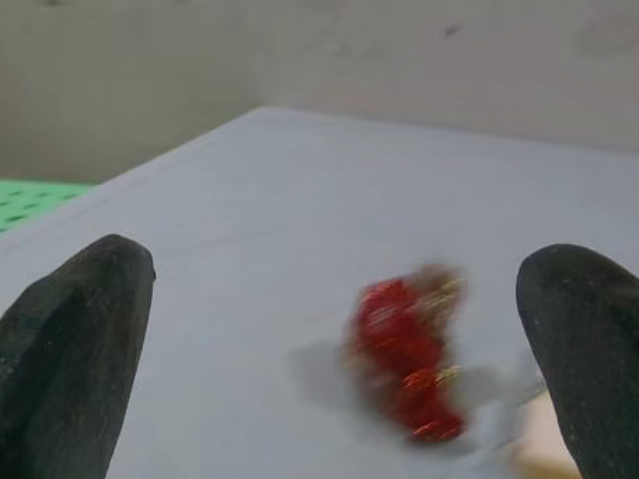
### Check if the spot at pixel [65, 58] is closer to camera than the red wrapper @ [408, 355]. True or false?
false

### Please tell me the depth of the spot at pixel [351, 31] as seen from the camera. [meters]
Roughly 0.801 m.

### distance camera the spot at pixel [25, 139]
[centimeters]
I'd say 93.4 cm.

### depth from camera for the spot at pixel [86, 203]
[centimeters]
Depth: 43.9 cm.

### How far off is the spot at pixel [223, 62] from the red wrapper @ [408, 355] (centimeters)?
They're about 67.7 cm apart.

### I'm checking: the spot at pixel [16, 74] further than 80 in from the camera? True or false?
false

